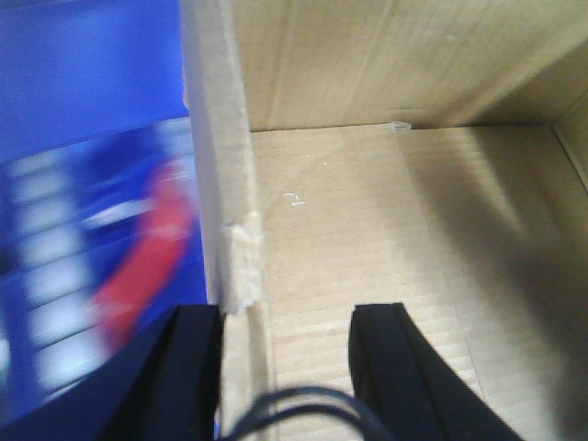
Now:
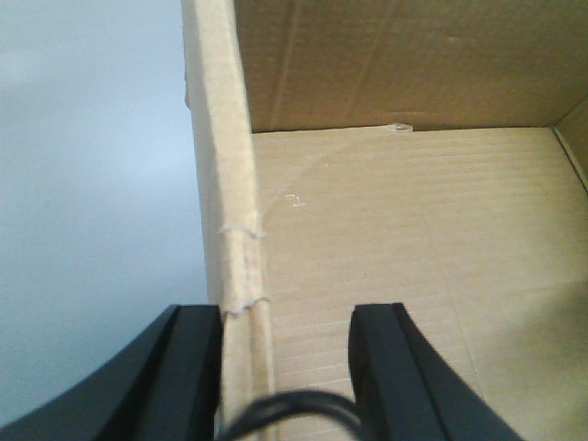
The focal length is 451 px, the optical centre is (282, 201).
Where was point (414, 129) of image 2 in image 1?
[413, 127]
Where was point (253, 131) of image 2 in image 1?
[251, 130]
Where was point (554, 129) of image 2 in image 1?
[552, 126]
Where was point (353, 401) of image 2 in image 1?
[352, 398]
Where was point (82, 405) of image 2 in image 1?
on the gripper
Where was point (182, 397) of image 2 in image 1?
on the gripper
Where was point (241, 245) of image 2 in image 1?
moved
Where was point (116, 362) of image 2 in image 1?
on the gripper
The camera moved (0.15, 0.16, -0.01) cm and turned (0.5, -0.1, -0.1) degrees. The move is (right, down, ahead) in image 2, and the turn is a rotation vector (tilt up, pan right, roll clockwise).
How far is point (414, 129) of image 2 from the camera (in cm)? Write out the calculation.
In image 1: (413, 127)
Lens distortion: small
With the camera's turn undone = (413, 127) rotated by (-0.5, 0.1, 0.1) degrees = (414, 131)
Disparity in y = 131 - 129 = 2 px, too small to triangulate
Estimated depth ≈ 36.0 cm
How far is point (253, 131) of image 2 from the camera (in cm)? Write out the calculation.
In image 1: (251, 130)
Lens distortion: small
With the camera's turn undone = (251, 130) rotated by (-0.5, 0.1, 0.1) degrees = (252, 134)
Disparity in y = 134 - 131 = 3 px, too small to triangulate
Estimated depth ≈ 34.7 cm
